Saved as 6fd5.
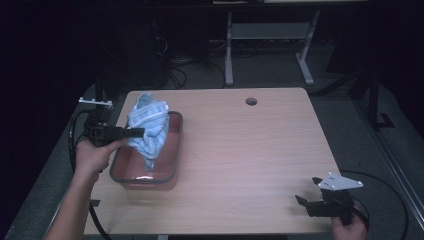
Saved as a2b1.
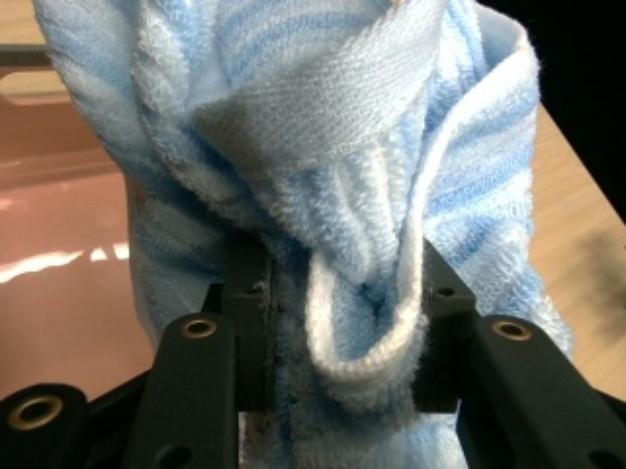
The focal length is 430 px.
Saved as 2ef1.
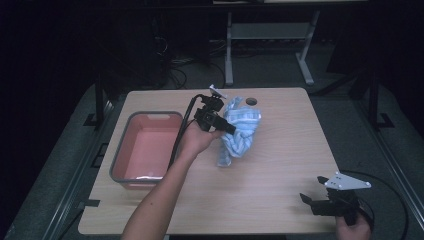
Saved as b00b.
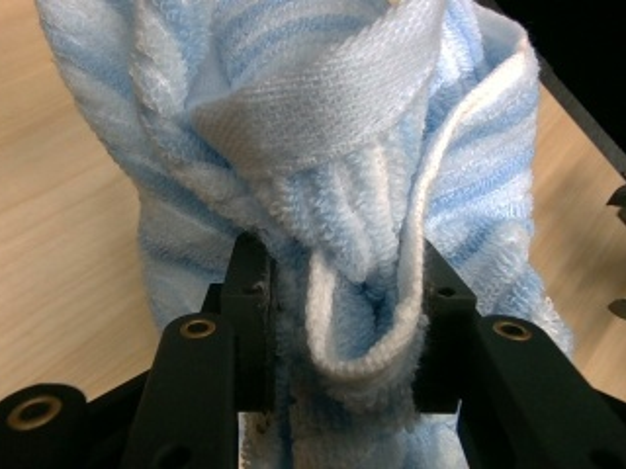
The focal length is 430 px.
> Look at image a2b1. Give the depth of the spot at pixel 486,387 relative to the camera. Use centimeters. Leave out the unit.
6.4
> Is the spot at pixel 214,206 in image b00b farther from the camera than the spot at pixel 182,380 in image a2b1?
yes
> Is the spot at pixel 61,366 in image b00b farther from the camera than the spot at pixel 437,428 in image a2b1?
yes
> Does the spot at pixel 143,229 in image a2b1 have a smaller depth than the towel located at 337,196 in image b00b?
no
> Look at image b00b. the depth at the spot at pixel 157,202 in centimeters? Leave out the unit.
9.7
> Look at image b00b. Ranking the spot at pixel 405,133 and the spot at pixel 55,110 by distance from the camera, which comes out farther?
spot at pixel 55,110
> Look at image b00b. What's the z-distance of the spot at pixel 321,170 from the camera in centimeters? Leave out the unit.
7.6
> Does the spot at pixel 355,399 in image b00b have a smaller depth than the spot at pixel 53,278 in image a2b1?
yes
